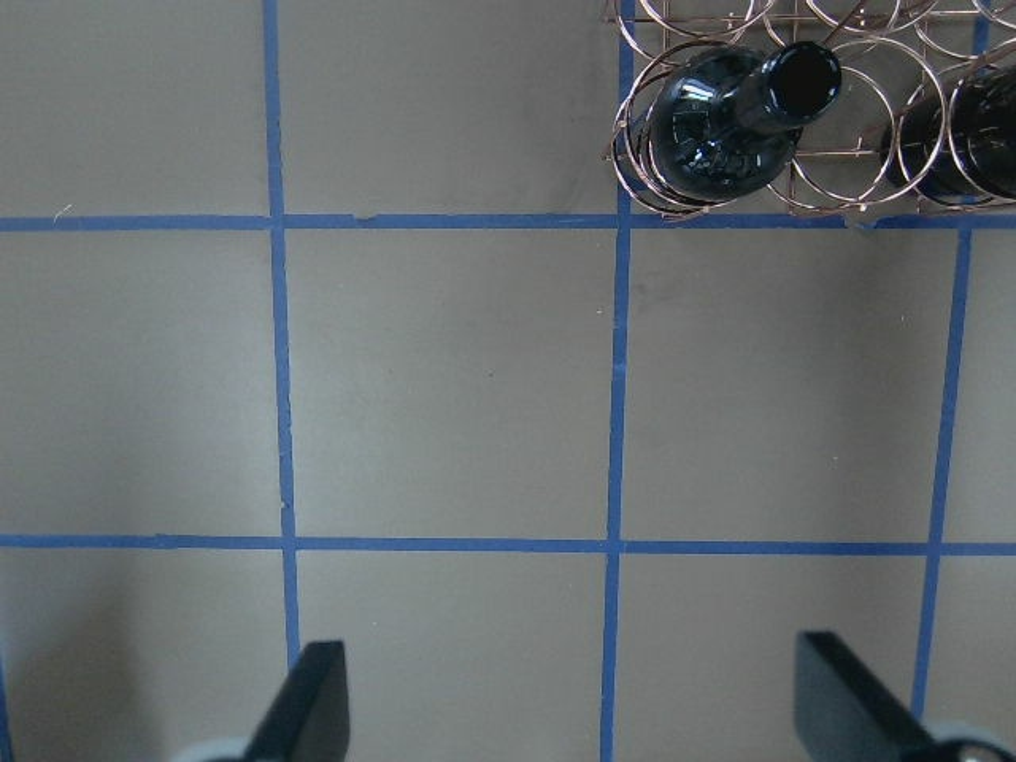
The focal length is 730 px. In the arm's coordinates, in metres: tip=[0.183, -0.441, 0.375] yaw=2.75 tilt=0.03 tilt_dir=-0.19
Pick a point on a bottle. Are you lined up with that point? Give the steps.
Bottle: at (727, 115)
Spot straight below the gripper: (547, 408)
Error right in the picture ≈ 0.078 m
Error up in the picture ≈ 0.157 m
Picture right, in the arm's axes = (cos(yaw), sin(yaw)) = (cos(2.75), sin(2.75)) = (-0.924, 0.382)
Picture up, in the arm's axes = (-sin(yaw), cos(yaw)) = (-0.382, -0.924)
Move = error right × picture right + error up × picture up = 0.078 × (-0.924, 0.382) + 0.157 × (-0.382, -0.924) = (-0.132, -0.115) m
New position = tip + move = (0.183, -0.441) + (-0.132, -0.115) = (0.051, -0.556) m
Distance to move = √((-0.132)² + (-0.115)²) = 0.175 m
Lined up (within 0.02 m)? 0.175 ≥ 0.02, so no
